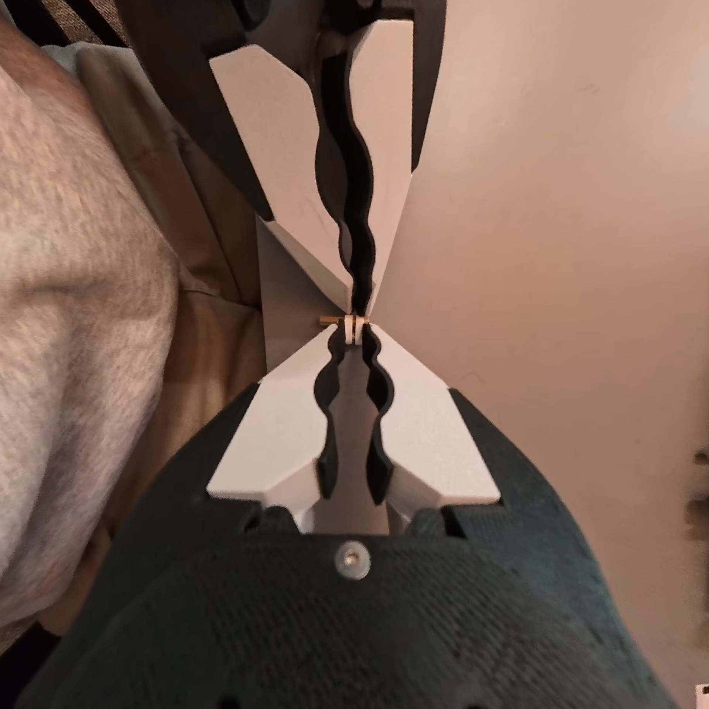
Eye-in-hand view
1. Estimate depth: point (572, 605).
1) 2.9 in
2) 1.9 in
2
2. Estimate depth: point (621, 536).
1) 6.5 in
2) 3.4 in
1
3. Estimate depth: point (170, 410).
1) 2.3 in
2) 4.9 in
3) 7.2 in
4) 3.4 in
3
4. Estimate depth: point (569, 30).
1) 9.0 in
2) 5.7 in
2
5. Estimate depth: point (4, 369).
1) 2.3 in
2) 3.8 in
2
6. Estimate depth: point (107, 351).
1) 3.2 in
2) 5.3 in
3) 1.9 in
2
